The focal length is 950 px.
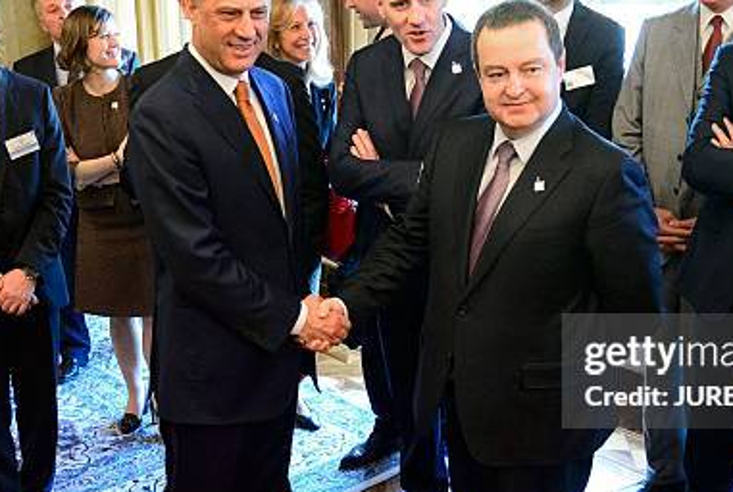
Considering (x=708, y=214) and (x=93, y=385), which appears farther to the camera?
(x=93, y=385)

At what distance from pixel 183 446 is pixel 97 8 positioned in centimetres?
211

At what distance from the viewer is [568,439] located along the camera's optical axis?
197cm

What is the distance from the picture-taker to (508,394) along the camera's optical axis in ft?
6.49

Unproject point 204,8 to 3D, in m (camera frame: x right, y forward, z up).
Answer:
(-0.34, 2.05, 0.50)

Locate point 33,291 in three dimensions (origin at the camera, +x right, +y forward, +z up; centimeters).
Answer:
(-94, 280, -13)

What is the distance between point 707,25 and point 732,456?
133cm

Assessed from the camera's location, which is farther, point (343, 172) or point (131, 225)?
point (131, 225)

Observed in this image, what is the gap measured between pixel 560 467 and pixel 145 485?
1.98 metres

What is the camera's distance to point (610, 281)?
6.23 feet

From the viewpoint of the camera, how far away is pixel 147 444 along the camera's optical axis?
3873 mm

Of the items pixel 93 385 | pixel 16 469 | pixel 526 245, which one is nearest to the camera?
pixel 526 245

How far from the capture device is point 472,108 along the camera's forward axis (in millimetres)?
2643

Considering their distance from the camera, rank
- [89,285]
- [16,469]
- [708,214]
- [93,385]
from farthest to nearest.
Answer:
[93,385]
[89,285]
[16,469]
[708,214]

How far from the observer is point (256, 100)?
87.0 inches

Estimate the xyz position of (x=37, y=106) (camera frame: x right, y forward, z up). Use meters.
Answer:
(-0.98, 2.92, 0.42)

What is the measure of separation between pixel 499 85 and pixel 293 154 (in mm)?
591

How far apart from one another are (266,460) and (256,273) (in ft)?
1.56

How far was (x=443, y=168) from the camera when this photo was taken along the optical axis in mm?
2127

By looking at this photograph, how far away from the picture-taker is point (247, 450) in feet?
7.35

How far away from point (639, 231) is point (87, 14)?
2.48 metres

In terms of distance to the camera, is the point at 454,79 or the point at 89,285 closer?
the point at 454,79

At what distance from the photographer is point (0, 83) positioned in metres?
2.86
